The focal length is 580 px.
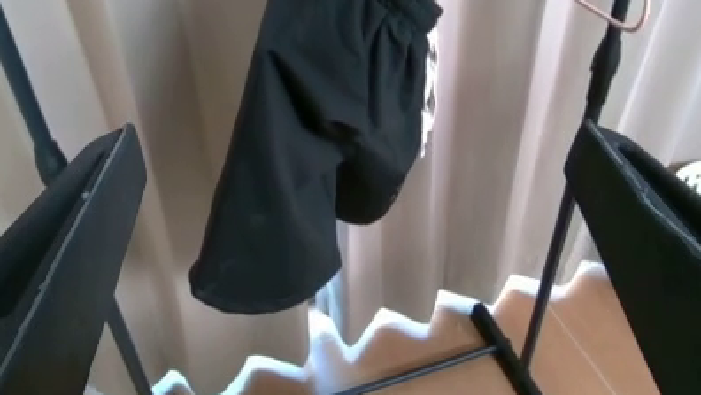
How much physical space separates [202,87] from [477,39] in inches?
19.37

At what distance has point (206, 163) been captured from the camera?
984mm

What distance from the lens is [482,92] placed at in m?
1.10

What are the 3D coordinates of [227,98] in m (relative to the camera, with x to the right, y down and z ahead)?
(-0.198, -0.159, 0.907)

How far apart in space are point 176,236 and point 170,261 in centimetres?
5.2

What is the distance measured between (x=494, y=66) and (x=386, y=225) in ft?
1.32

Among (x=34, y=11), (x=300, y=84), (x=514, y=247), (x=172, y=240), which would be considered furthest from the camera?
(x=514, y=247)

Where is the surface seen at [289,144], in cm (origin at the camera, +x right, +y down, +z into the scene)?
(-5.8, -5.0, 53.6)

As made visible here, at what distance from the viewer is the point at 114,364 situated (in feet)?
3.99

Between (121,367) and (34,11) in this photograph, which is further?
(121,367)

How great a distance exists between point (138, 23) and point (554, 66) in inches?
31.28

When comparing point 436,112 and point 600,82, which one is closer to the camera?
point 600,82

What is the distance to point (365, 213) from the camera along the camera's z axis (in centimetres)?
89.1

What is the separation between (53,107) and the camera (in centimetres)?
79.9

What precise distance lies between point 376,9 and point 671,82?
89.8 cm

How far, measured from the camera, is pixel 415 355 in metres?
1.43

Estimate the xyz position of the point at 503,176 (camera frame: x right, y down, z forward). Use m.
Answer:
(0.311, -0.045, 1.208)

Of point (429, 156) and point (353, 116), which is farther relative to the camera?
point (429, 156)

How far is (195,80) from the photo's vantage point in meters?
0.88

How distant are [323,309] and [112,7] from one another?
87.3cm

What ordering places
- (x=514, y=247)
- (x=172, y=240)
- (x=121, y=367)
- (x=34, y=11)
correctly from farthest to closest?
(x=514, y=247) > (x=121, y=367) > (x=172, y=240) > (x=34, y=11)

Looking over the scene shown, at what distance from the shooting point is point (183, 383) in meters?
1.34

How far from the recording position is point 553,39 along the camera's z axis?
3.280ft
